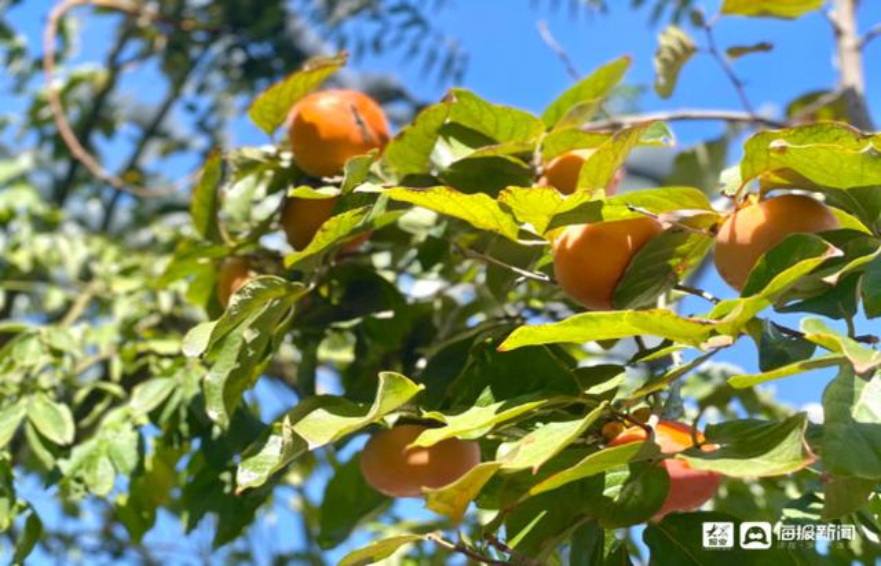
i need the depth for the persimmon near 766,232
0.954 m
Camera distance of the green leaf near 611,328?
0.873 m
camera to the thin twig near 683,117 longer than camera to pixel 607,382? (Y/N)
Y
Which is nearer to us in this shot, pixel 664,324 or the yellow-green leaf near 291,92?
pixel 664,324
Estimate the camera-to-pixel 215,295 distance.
1.286 m
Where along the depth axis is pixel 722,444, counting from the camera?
0.892 m
